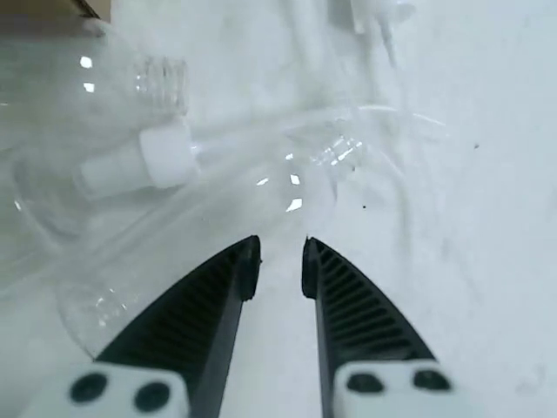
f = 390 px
What depth would a depth sensor at the camera report for the surface at (204, 208), in m?
Answer: 0.172 metres
What depth would a depth sensor at the camera report for the surface at (438, 252), in m?
Answer: 0.183 metres
I'm checking: the surface at (65, 232) further than 0.12 metres from the camera? (yes/no)
Answer: yes
How far away does the surface at (339, 163) sit from the point where this was shot, in m?
Answer: 0.177 metres
